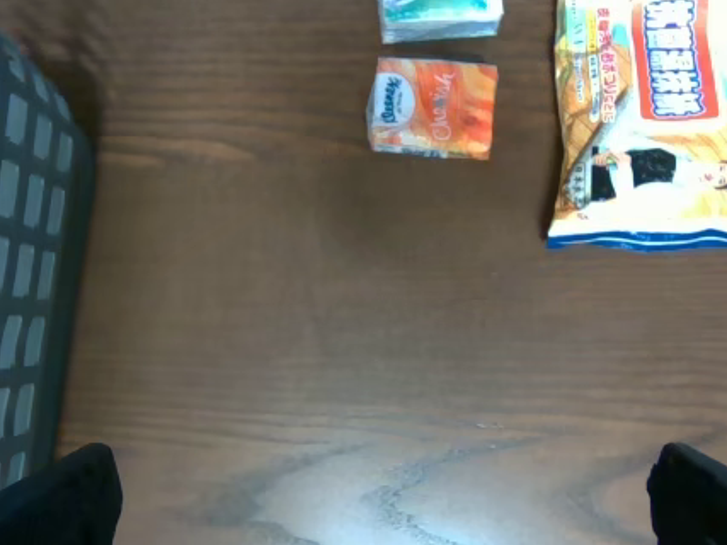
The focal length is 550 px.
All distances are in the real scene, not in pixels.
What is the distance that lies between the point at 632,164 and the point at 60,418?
374 mm

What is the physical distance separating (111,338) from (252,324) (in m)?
0.091

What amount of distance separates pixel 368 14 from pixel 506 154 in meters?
0.131

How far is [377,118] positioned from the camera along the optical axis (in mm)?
329

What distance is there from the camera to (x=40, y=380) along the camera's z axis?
308mm

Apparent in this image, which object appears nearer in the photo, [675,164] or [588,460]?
[675,164]

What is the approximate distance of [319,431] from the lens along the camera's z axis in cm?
33.5

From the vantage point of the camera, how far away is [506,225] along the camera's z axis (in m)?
0.342

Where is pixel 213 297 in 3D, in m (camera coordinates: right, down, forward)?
(-0.094, 0.016, 0.350)

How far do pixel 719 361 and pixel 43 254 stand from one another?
390 mm

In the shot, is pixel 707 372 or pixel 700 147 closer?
pixel 700 147

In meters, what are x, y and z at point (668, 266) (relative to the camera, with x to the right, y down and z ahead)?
(0.186, -0.004, 0.331)

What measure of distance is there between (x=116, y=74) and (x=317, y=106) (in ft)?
0.455

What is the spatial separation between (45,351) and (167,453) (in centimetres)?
9.3

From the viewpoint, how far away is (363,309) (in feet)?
1.123

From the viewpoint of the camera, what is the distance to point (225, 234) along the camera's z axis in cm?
35.5

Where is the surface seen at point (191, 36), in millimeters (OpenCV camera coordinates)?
(-115, -158, 375)

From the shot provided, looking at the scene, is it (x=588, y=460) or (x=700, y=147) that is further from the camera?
(x=588, y=460)

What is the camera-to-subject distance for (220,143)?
363 millimetres

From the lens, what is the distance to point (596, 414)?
12.74 inches

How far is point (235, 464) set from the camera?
33.6 cm
